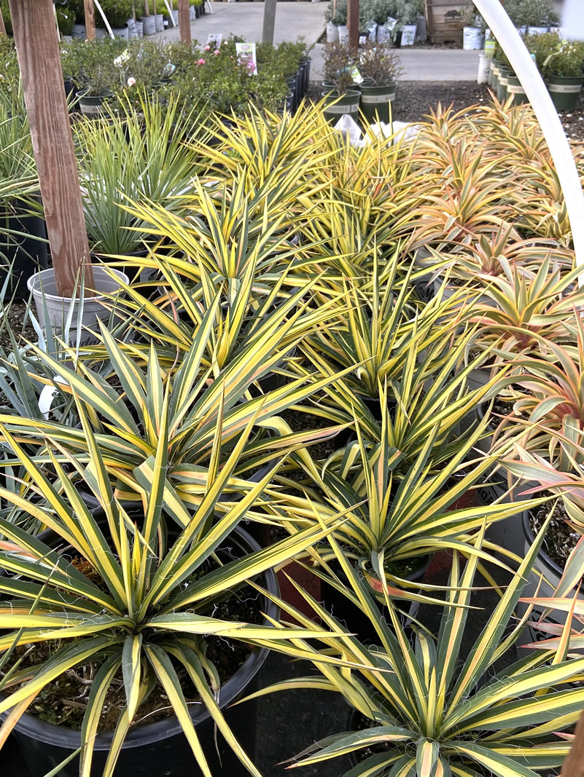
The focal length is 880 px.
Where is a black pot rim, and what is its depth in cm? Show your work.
Pixel: (165, 724)
Edges: (63, 747), (278, 614)
Apparent size = √((278 - 63)² + (747 - 614)²) = 253 px
Physical size ≈ 26.9 cm
Distance from the camera = focal length × physical size / apparent size = 880 × 26.9 / 253 = 93.6 cm
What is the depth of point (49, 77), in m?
1.317
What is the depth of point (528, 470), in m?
1.178
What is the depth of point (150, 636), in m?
0.993
